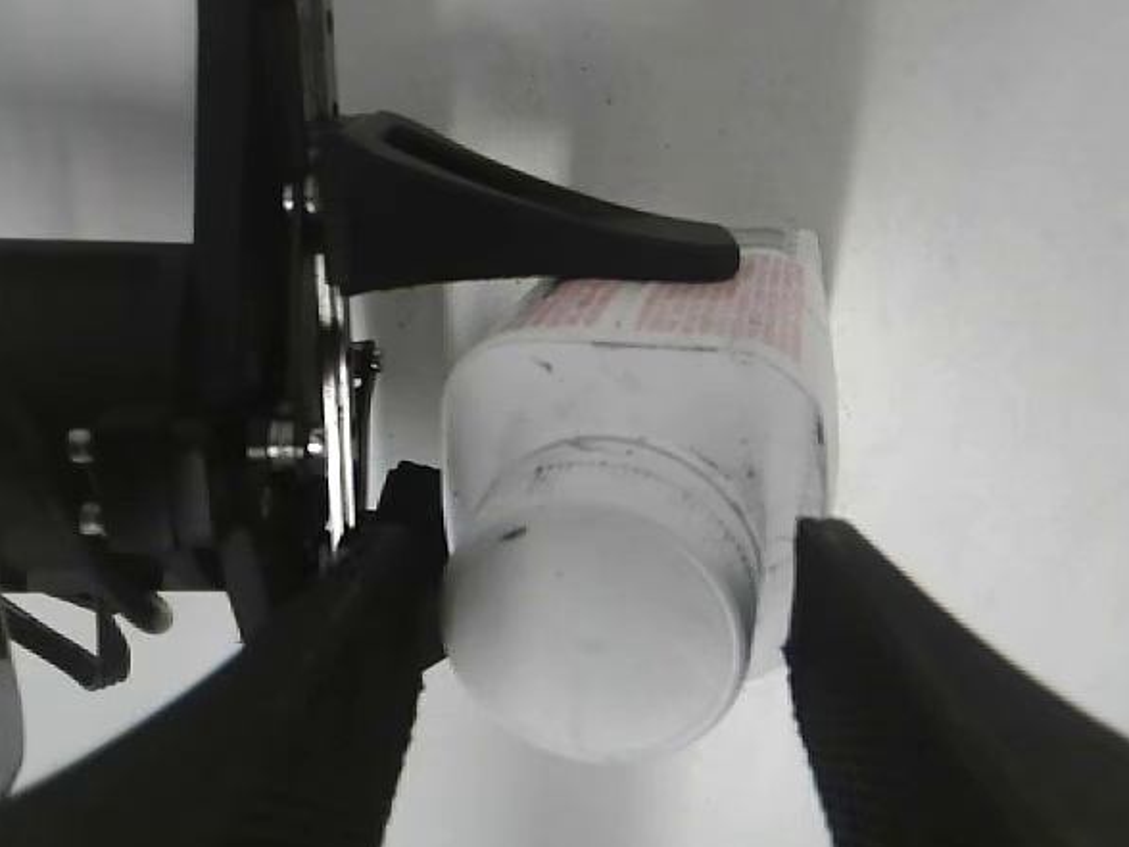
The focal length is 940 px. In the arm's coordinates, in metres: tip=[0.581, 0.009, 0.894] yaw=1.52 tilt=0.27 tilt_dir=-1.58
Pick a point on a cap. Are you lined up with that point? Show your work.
Cap: pixel (592, 630)
Where the gripper would land: (606, 590)
Offset right in the picture ≈ 0.001 m
Offset up in the picture ≈ 0.002 m
Picture right, in the arm's axes = (cos(yaw), sin(yaw)) = (cos(1.52), sin(1.52)) = (0.051, 0.999)
Picture up, in the arm's axes = (-sin(yaw), cos(yaw)) = (-0.999, 0.051)
Move = offset right · picture right + offset up · picture up = 0.001 · (0.051, 0.999) + 0.002 · (-0.999, 0.051) = (-0.002, 0.001) m
Goal = tip + move = (0.581, 0.009) + (-0.002, 0.001) = (0.579, 0.010) m
Length of the move = √((-0.002)² + 0.001²) = 0.002 m
Lined up (within 0.02 m)? 0.002 < 0.02, so yes
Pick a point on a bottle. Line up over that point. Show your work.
Bottle: pixel (638, 436)
Where the gripper would land: (606, 590)
Offset right in the picture ≈ 0.001 m
Offset up in the picture ≈ 0.017 m
Picture right, in the arm's axes = (cos(yaw), sin(yaw)) = (cos(1.52), sin(1.52)) = (0.051, 0.999)
Picture up, in the arm's axes = (-sin(yaw), cos(yaw)) = (-0.999, 0.051)
Move = offset right · picture right + offset up · picture up = 0.001 · (0.051, 0.999) + 0.017 · (-0.999, 0.051) = (-0.017, 0.002) m
Goal = tip + move = (0.581, 0.009) + (-0.017, 0.002) = (0.564, 0.011) m
Length of the move = √((-0.017)² + 0.002²) = 0.017 m
Already lined up (within 0.02 m)? 0.017 < 0.02, so yes
